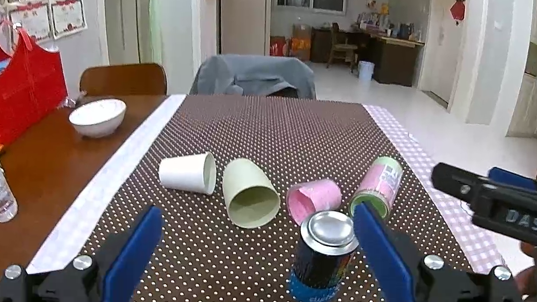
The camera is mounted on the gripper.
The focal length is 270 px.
toward the white bowl seen at (97, 112), the camera-relative depth direction for the pink-and-green cup seen at (377, 185): farther
the way the white bowl seen at (97, 112) has to move sideways to be horizontally centred in the shot: right.
Carrying the white paper cup seen at (188, 173) to the pink cup seen at (313, 199) means a horizontal move to the right in the frame.
